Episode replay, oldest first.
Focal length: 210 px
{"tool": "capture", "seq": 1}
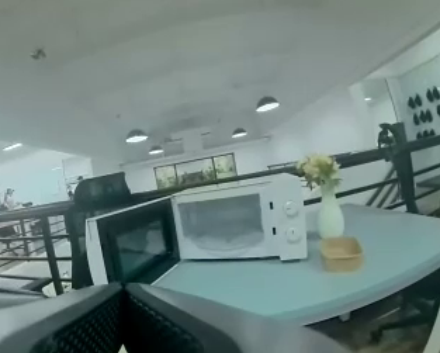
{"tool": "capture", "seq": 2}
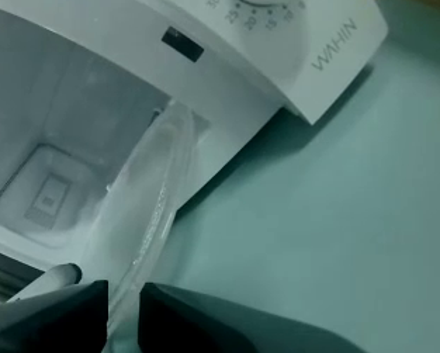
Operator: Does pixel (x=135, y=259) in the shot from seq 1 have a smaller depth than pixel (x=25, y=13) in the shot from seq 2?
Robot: No
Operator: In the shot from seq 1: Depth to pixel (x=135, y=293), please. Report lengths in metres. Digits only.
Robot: 0.087
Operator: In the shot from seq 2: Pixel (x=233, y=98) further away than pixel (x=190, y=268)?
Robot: No
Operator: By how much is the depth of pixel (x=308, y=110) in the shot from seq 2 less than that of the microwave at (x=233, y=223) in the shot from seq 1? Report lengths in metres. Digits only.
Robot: 0.634
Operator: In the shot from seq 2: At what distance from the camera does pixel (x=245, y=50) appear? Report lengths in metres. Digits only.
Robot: 0.098
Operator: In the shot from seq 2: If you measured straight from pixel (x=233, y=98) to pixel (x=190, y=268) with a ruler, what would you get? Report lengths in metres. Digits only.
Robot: 0.134
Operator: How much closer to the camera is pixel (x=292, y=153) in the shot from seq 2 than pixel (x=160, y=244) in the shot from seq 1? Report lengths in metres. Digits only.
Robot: 0.504
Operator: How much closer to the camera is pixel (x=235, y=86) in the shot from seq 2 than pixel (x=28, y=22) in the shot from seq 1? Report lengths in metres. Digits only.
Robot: 1.366
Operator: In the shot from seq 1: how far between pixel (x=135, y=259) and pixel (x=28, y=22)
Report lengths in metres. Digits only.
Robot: 3.003
